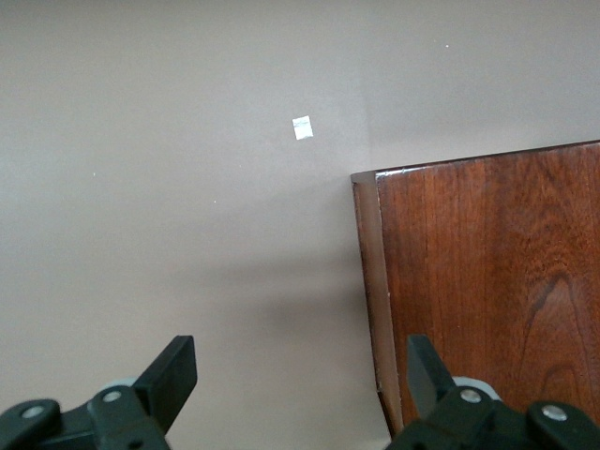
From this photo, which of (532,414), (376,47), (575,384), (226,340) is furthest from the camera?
(226,340)

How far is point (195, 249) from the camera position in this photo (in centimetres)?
53.5

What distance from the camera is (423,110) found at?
19.93 inches

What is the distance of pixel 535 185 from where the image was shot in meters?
0.314

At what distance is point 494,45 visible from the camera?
1.619ft

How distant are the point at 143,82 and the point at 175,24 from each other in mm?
90

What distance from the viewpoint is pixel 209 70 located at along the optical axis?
1.650 feet

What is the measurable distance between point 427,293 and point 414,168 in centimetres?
11.3

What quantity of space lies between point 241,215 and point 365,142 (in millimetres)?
205

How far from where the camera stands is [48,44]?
1.651 feet

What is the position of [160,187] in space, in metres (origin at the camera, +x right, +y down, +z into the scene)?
(-0.206, -0.060, 0.525)

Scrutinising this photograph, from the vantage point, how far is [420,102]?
0.505 meters

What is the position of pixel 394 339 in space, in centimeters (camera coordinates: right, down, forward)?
(8.4, 10.1, 33.2)

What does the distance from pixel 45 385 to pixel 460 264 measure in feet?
2.086

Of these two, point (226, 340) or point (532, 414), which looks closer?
point (532, 414)

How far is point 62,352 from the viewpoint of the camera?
1.835 ft

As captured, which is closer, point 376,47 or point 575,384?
point 575,384

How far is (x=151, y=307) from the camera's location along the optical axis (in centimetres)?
54.7

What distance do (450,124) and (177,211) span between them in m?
0.409

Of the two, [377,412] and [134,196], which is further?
[377,412]

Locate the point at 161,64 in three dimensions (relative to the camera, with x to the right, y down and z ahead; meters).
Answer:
(-0.197, -0.230, 0.503)

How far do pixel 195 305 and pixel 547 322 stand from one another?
0.443m

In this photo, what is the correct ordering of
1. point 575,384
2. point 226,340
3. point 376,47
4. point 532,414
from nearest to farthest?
point 532,414
point 575,384
point 376,47
point 226,340
